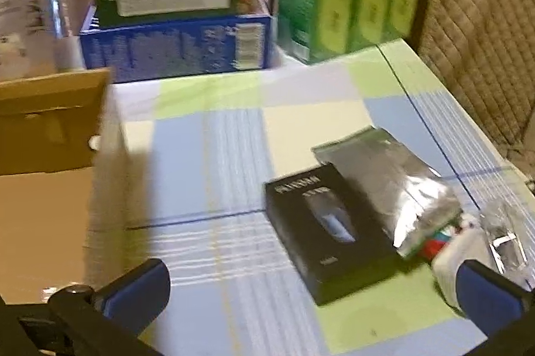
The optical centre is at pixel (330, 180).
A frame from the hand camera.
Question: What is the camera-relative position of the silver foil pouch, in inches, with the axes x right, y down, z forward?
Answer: 2.8, 1.0, 17.0

